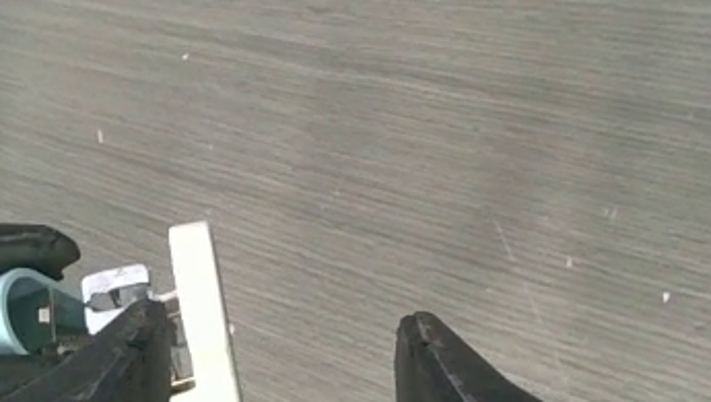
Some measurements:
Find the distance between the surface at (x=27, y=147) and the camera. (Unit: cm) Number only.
48.1
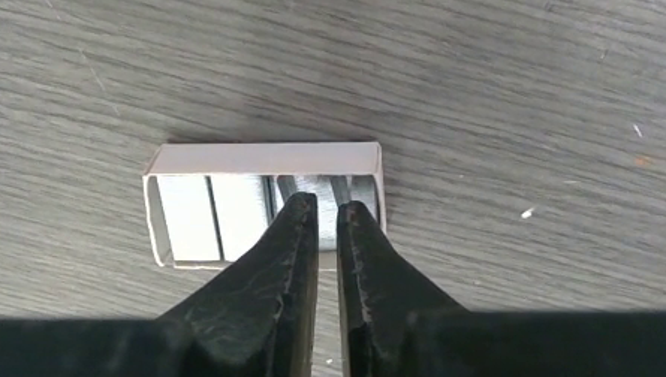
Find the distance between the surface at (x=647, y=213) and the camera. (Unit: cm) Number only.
16.0
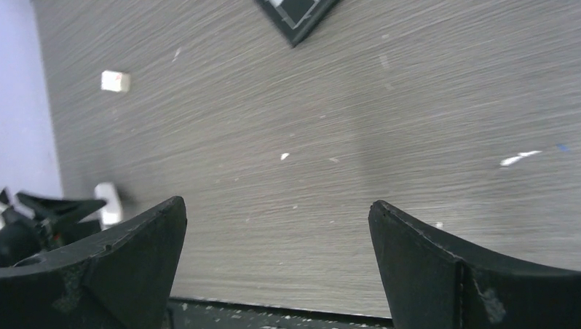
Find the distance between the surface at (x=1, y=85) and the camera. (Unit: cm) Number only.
67.2
